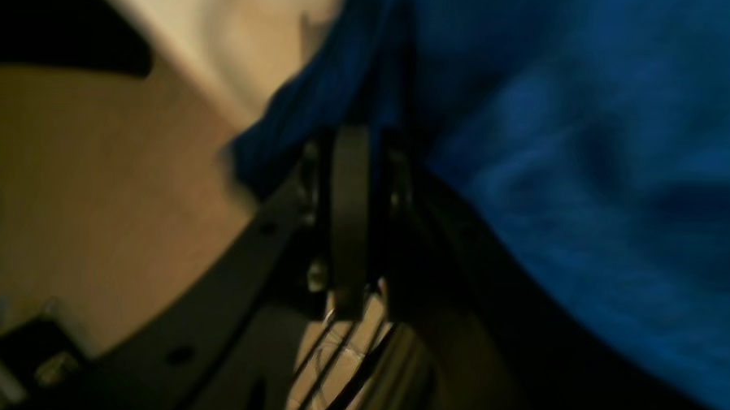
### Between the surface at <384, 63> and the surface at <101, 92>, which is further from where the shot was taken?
surface at <101, 92>

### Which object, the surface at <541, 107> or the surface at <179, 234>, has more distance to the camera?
surface at <179, 234>

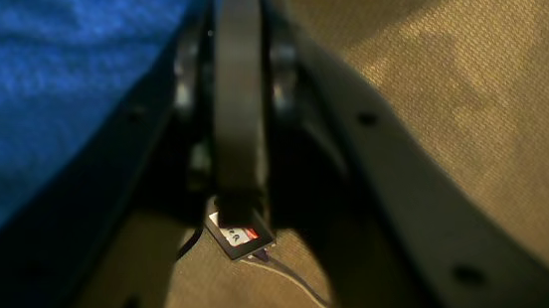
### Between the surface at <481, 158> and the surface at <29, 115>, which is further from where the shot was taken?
surface at <481, 158>

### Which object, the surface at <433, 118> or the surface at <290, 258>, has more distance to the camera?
surface at <290, 258>

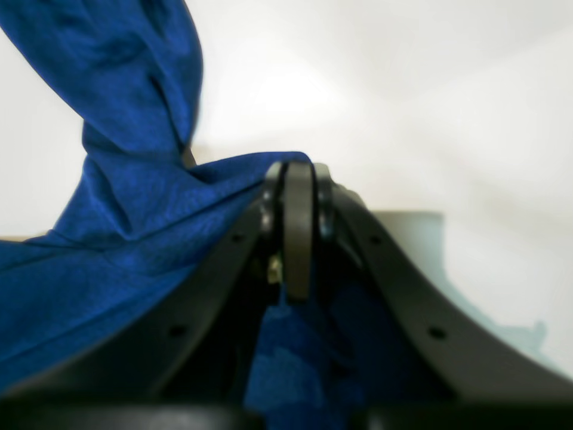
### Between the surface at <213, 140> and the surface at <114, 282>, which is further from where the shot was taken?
surface at <213, 140>

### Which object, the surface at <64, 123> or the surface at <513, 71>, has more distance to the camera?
surface at <64, 123>

